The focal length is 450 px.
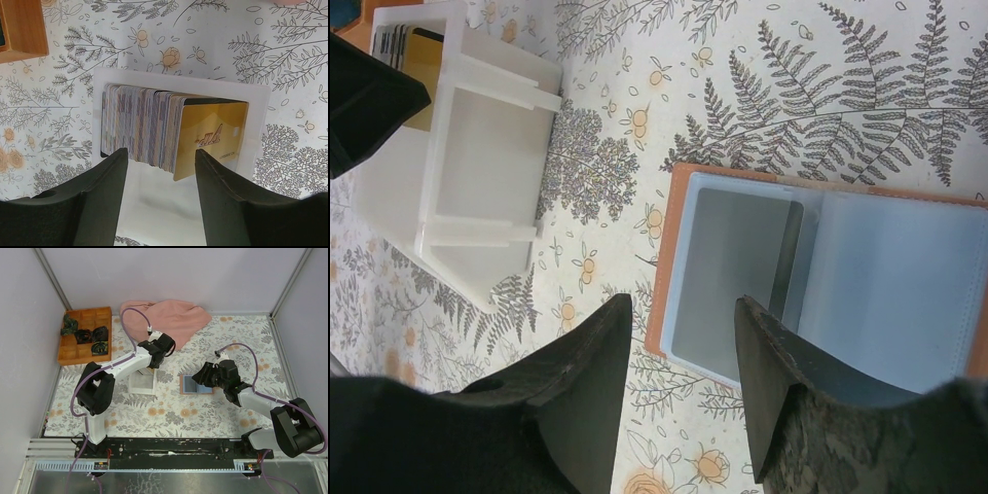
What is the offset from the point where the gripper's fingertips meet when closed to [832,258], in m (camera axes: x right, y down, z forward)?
(0.062, -0.015, 0.025)

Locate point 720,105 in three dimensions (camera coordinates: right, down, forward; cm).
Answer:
(3.2, -7.2, 22.5)

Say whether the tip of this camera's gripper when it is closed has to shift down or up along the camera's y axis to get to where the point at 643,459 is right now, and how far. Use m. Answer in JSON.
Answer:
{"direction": "down", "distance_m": 0.101}

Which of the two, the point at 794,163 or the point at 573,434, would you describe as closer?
the point at 573,434

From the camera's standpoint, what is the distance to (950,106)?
6.27 inches

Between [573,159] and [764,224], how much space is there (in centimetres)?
15.3

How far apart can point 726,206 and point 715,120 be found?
50 mm

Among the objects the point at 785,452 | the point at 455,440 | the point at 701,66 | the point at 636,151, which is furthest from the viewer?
the point at 636,151

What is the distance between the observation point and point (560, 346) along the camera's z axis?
3.82 inches

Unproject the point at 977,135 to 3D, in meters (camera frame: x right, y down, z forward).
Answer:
(0.115, -0.041, 0.154)

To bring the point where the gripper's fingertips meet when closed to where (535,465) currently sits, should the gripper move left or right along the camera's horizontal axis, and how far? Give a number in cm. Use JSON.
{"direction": "left", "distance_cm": 2.4}

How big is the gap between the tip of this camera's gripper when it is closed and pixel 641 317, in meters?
0.110

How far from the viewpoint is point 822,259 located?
0.177 m

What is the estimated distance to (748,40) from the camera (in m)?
0.216

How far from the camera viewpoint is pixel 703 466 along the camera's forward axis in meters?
0.227

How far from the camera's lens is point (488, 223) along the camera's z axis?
0.279 m

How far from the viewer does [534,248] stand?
1.061ft

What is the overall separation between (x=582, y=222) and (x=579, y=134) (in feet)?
0.188

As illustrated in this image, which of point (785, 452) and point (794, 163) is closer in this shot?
point (785, 452)

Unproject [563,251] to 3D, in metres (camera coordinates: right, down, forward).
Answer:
(-0.063, 0.003, 0.302)

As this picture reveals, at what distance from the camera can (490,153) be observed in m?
0.271

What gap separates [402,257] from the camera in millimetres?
468

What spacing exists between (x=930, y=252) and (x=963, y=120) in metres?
0.053

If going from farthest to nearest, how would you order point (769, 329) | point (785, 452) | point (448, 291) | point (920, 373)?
point (448, 291) > point (920, 373) > point (769, 329) > point (785, 452)

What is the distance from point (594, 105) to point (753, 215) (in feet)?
0.464

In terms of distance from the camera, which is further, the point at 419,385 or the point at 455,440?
the point at 419,385

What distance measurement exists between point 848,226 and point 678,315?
9.5cm
